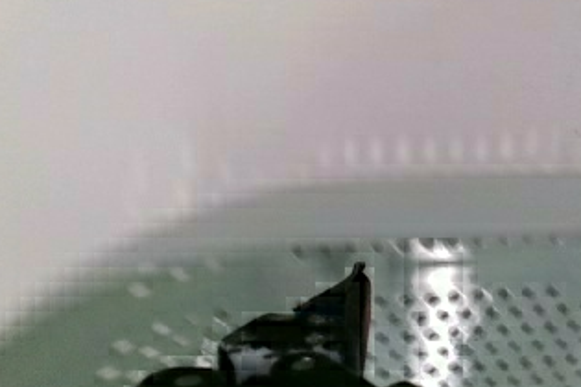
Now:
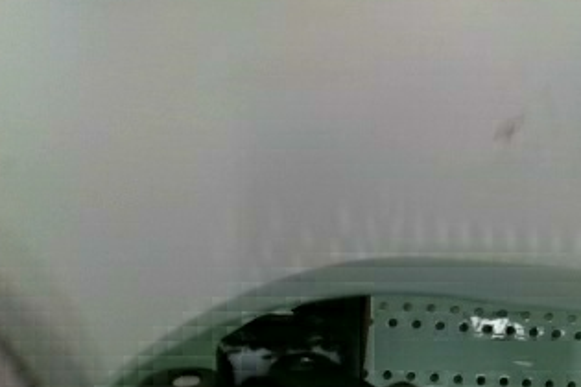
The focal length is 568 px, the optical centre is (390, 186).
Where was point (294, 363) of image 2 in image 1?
on the gripper
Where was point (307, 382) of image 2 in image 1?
on the gripper
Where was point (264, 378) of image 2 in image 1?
on the gripper
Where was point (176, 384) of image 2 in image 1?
on the gripper
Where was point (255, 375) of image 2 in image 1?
on the gripper
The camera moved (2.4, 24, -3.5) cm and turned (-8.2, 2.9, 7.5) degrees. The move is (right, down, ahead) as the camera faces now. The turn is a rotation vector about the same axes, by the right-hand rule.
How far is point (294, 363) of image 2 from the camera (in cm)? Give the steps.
Same point in image 1: it moves with the camera, so can't triangulate
Depth: about 10.3 cm
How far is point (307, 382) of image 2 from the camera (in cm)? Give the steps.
Same point in image 1: it moves with the camera, so can't triangulate
Depth: about 9.7 cm
